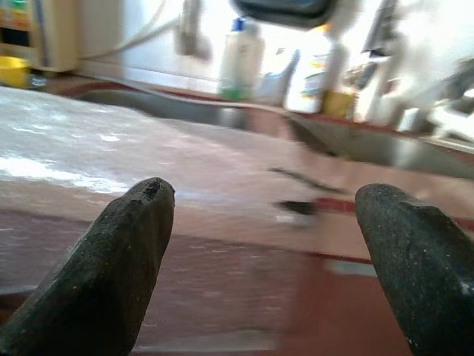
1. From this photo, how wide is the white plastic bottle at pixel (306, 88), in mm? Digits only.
76
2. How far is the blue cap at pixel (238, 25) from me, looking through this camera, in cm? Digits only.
74.0
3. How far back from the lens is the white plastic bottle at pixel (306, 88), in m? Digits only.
0.774
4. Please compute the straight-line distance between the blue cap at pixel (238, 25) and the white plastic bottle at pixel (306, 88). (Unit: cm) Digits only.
23.7
